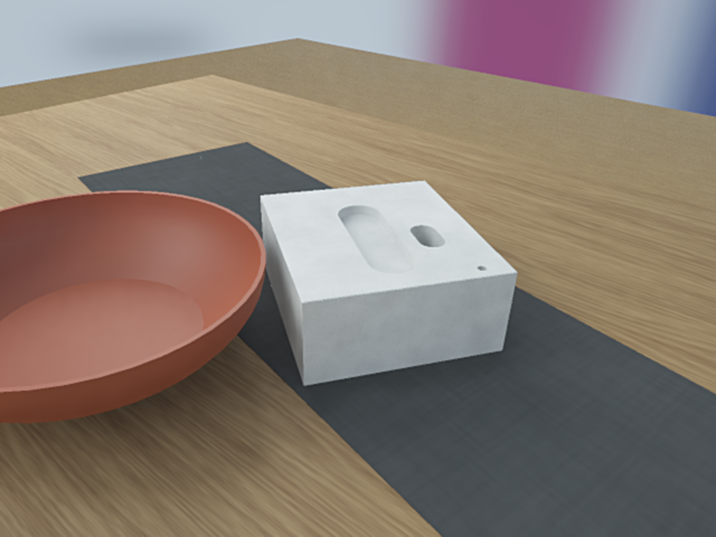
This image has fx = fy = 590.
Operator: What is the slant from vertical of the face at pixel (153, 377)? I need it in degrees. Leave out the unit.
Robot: 16
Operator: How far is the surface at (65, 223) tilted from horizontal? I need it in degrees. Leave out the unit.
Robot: 65
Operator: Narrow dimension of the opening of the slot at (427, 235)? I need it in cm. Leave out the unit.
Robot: 2
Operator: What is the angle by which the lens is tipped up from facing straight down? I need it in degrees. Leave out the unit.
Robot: 59
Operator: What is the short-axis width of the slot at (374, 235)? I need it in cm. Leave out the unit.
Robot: 3
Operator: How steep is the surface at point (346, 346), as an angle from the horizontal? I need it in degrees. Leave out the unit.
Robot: 90
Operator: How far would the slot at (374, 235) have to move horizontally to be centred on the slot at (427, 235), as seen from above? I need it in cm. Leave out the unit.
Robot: 4
